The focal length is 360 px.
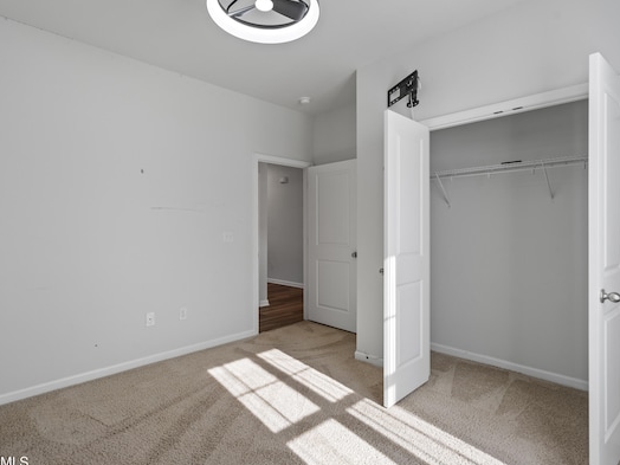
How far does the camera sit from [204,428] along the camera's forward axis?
218cm

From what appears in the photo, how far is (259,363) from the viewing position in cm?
324

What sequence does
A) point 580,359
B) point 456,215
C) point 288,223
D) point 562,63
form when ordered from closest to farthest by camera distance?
point 562,63 < point 580,359 < point 456,215 < point 288,223

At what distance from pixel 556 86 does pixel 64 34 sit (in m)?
3.55

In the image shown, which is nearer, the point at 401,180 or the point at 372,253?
the point at 401,180

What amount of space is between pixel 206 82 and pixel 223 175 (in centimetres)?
96

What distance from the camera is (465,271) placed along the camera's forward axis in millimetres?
3435

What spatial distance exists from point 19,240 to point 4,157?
60cm

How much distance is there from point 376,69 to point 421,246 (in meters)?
1.66

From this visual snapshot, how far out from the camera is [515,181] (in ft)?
10.2

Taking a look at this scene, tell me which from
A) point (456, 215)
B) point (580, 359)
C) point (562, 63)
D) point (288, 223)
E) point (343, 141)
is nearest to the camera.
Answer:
point (562, 63)

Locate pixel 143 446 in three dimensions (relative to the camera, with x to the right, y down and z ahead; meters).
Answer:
(-0.95, 1.22, 2.01)

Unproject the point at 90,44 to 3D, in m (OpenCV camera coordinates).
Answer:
(-1.81, -1.55, 2.88)

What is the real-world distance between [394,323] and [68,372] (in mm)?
2563

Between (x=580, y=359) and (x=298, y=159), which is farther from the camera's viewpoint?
(x=298, y=159)

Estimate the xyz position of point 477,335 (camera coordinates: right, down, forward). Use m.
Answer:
(1.55, 0.96, 3.35)

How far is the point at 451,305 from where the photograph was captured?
3.53 metres

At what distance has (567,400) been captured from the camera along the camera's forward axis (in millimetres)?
2583

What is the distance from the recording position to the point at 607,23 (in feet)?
6.93

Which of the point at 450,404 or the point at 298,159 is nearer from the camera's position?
the point at 450,404

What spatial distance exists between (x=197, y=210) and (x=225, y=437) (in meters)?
2.19

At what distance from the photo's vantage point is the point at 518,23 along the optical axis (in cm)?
243

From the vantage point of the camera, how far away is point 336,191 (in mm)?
4350
